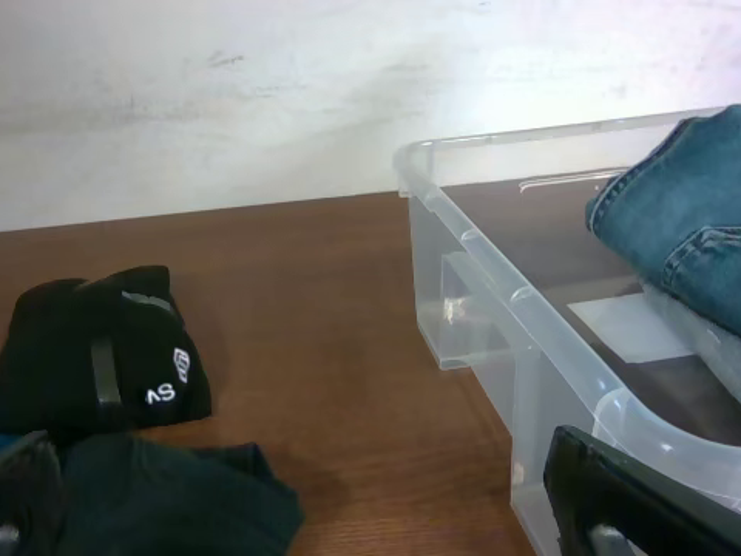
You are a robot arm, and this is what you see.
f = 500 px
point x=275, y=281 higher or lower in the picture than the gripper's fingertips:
Higher.
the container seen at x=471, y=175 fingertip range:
29.9 centimeters.
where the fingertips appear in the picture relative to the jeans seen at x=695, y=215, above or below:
Below.
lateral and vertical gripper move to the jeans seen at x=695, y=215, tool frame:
23.9 centimeters to the right, 2.6 centimeters down.
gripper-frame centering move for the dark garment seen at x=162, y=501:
6.7 centimeters to the left, 12.6 centimeters down.
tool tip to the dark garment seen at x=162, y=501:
17.1 centimeters.
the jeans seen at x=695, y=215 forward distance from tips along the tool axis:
22.0 centimeters.
